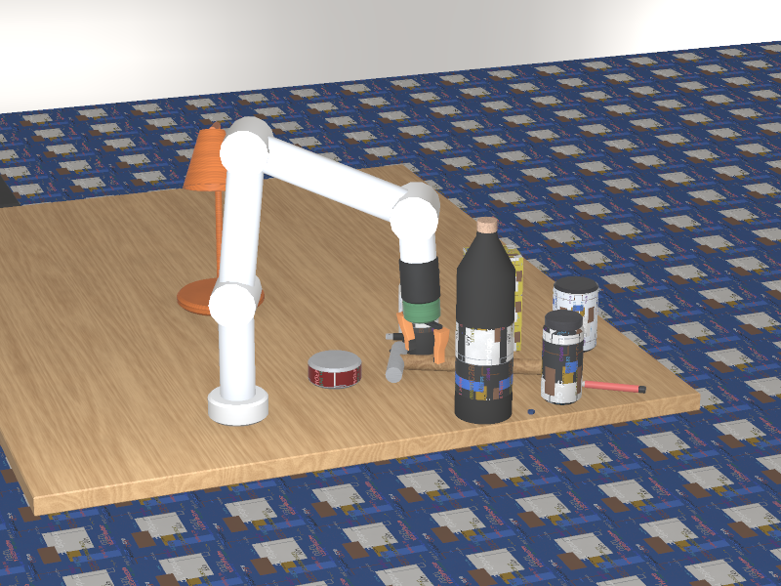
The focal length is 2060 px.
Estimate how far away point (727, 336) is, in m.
5.494
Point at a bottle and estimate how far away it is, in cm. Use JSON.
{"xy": [484, 329], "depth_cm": 305.7}
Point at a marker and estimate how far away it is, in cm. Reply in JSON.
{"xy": [614, 387], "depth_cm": 322.7}
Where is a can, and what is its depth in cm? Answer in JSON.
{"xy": [334, 369], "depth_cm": 322.2}
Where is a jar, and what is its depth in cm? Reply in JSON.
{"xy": [562, 357], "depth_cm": 314.6}
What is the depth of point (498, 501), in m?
4.572
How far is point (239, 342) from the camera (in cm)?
307.1
